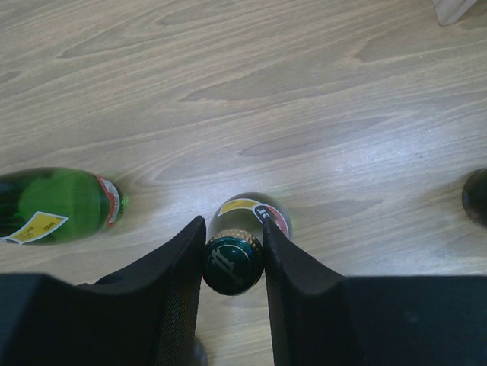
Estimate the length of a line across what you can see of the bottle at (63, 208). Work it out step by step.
Real size ≈ 6.2 cm
Endpoints: (63, 168), (63, 242)
Size in the image = 242 - 168 = 74 px
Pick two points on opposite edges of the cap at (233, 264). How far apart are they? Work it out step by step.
Real size ≈ 2.8 cm
Endpoints: (233, 229), (233, 295)
Size in the image = 295 - 229 = 66 px
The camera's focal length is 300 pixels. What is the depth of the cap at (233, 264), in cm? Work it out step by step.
Depth = focal length · real size / size in the image = 300 · 2.8 / 66 = 12.7 cm
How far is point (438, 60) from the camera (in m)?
0.300
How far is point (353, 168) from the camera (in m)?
0.303
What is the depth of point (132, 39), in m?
0.334
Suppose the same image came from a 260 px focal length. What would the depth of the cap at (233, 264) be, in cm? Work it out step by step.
Depth = focal length · real size / size in the image = 260 · 2.8 / 66 = 11.0 cm
